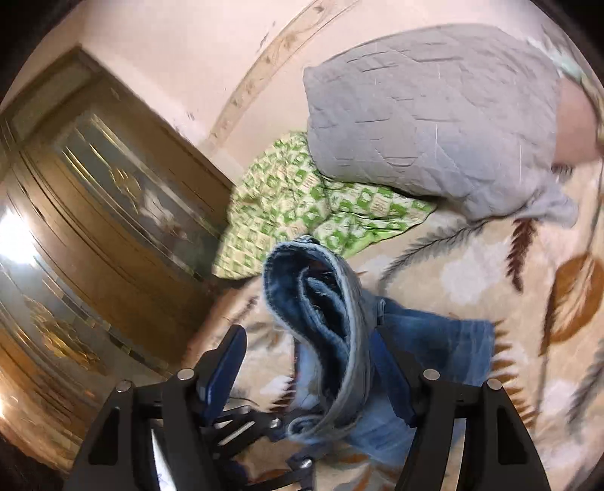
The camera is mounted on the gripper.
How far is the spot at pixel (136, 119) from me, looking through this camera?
84.9cm
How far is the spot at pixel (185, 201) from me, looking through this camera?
107.8cm
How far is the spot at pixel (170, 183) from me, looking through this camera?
102.1cm
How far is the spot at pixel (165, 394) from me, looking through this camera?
6.0cm
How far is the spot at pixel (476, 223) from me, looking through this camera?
29.6cm
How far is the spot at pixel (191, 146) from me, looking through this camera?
106.5cm
